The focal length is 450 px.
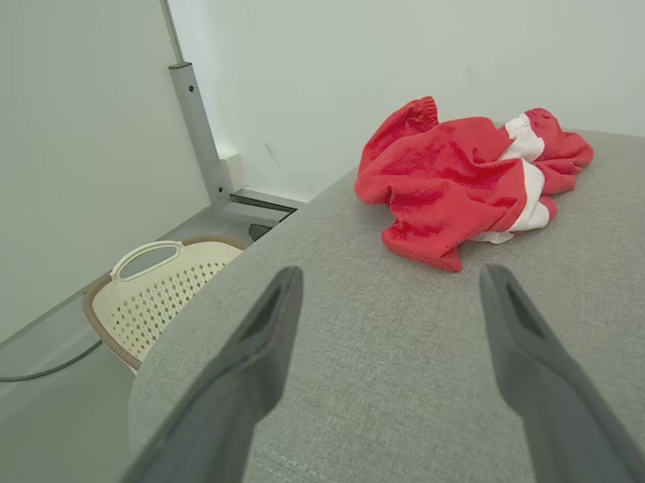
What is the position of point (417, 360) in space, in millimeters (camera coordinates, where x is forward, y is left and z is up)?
(243, -54, -68)

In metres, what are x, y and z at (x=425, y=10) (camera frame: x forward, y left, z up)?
(0.696, -0.164, 0.367)

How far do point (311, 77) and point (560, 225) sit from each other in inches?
26.71

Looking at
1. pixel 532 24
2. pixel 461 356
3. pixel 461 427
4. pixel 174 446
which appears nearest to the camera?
pixel 174 446

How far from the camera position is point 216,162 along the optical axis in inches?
40.74

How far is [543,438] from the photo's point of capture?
0.218ft

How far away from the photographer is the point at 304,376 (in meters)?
0.254

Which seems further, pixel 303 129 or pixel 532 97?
pixel 303 129

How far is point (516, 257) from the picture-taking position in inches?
11.27

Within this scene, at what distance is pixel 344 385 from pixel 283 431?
0.040m

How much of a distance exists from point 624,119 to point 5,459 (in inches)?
41.25

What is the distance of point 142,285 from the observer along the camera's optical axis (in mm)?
763

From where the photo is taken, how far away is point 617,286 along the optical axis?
0.247 m

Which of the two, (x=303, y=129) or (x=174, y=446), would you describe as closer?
(x=174, y=446)

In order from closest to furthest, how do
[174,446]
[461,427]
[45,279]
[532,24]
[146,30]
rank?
[174,446]
[461,427]
[532,24]
[45,279]
[146,30]

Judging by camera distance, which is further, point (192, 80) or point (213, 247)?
point (192, 80)

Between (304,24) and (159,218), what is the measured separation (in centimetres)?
47.4

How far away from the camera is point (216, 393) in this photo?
0.243 feet

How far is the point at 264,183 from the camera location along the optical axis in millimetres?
1089

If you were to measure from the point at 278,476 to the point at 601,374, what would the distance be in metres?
0.173

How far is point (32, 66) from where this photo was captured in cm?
72.3

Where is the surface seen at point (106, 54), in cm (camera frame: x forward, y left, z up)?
(82.0, 36.7, 32.1)

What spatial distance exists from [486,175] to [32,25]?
28.51 inches
